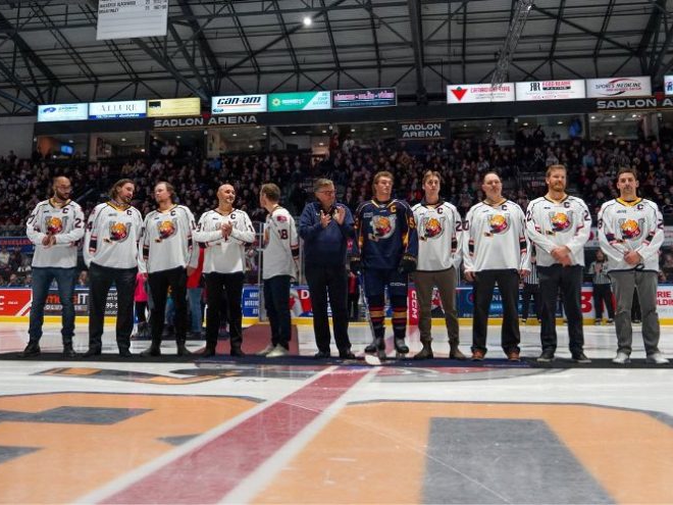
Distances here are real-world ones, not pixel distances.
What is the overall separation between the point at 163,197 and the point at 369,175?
15522 mm

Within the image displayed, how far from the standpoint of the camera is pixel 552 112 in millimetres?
21465

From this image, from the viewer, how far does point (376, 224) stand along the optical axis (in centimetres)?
472

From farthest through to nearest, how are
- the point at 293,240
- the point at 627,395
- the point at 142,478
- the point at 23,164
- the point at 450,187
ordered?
the point at 23,164, the point at 450,187, the point at 293,240, the point at 627,395, the point at 142,478

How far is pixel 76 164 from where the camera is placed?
24.5 meters

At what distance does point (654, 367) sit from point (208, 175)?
20477 millimetres

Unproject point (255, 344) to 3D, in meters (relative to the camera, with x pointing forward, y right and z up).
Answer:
(6.12, -0.94, -1.07)

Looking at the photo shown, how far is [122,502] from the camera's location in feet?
4.26

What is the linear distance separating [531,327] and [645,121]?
17.7m

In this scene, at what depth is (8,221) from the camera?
802 inches

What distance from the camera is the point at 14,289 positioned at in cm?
1258

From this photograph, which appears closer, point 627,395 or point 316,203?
point 627,395

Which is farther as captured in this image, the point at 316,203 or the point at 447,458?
the point at 316,203

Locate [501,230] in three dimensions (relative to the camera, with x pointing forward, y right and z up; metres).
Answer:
(4.68, 1.46, 0.20)

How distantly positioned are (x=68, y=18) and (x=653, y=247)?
72.0 feet

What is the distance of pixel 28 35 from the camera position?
2135 centimetres

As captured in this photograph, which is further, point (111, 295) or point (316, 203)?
point (111, 295)

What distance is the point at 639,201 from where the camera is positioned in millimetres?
4740

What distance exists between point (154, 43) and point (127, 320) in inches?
762

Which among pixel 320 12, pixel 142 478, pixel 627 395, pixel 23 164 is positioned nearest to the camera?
pixel 142 478

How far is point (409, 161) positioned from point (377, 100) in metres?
3.01

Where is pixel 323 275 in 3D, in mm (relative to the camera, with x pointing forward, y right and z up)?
(4690, -114, -209)

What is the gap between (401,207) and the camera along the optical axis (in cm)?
472
